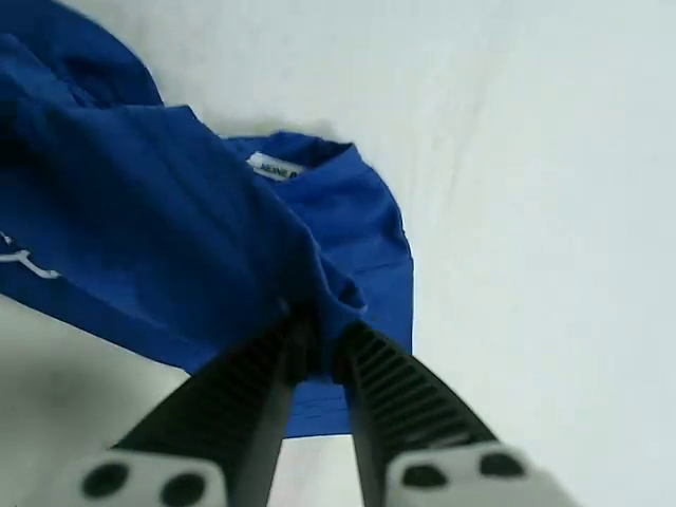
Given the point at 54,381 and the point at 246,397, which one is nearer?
the point at 246,397

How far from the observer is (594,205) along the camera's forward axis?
0.878 feet

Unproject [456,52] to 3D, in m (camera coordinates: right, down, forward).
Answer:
(0.056, -0.104, 0.246)

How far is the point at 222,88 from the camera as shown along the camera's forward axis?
23.3 centimetres

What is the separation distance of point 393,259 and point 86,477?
18.4cm

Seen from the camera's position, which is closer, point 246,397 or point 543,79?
point 246,397

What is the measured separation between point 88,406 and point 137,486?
208mm

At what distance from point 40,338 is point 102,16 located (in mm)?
159

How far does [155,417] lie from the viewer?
89mm

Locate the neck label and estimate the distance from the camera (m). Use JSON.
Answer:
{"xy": [277, 167], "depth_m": 0.235}

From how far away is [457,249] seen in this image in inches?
10.30

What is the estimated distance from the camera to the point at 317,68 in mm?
238

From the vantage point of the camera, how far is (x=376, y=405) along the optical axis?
95 millimetres

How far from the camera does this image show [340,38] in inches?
9.36

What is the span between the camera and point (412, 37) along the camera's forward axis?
0.242 m

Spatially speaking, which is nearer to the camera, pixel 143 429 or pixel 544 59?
pixel 143 429

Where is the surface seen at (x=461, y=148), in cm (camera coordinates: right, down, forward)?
(6.0, -5.6, 25.3)

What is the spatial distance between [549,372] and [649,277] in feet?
0.262
